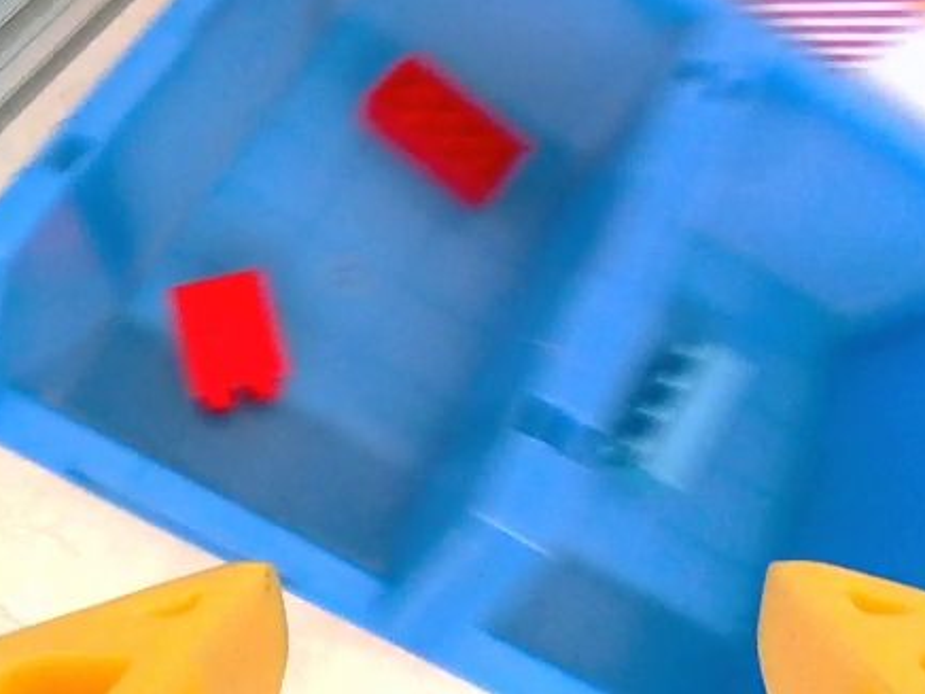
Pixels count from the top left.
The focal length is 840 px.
Input: If a gradient fades the image to black at its top edge, which of the red lego @ (423, 113) or the blue lego @ (747, 330) would be dimmed more?
Output: The red lego
Input: To swap the places of the blue lego @ (747, 330) and the red lego @ (423, 113), which way in the image must the blue lego @ (747, 330) move, right or left?
Output: Left
Input: If a box is put right beside the red lego @ (423, 113) on its right-hand side in the picture, is it horizontally closer to the blue lego @ (747, 330) than the red lego @ (423, 113) is?
Output: Yes
